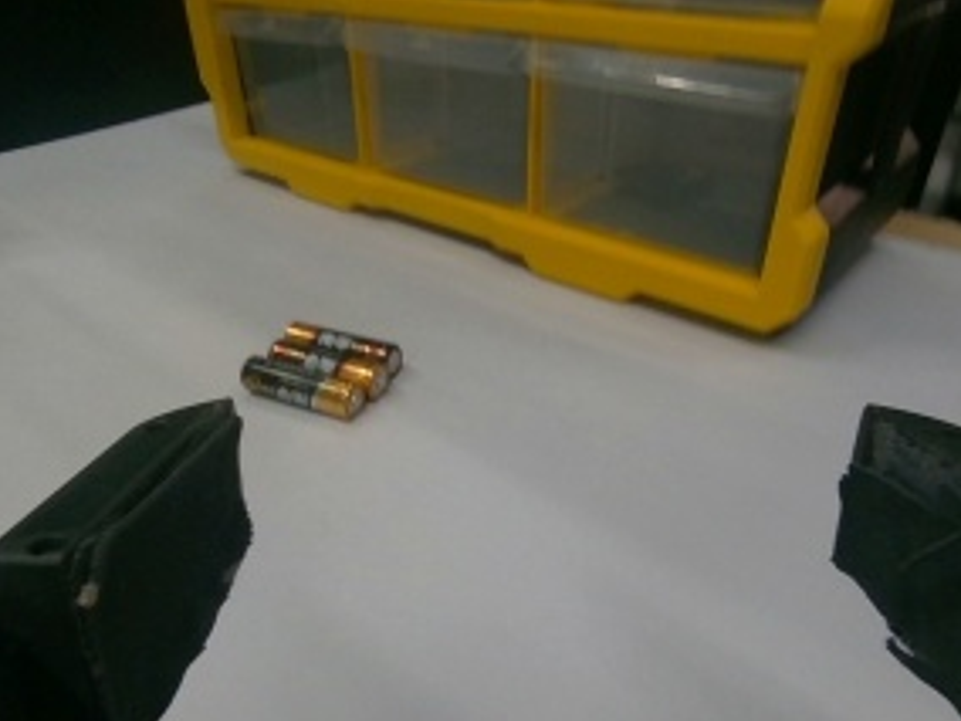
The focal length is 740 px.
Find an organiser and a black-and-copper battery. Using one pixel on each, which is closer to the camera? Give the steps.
Organiser: at (664, 140), depth ~ 30.2 cm
Black-and-copper battery: at (326, 394), depth ~ 27.0 cm
Comparison: 27.0 < 30.2
Closer to the camera: black-and-copper battery
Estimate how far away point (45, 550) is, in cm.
6.4
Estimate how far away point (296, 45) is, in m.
0.423
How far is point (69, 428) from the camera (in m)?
0.277
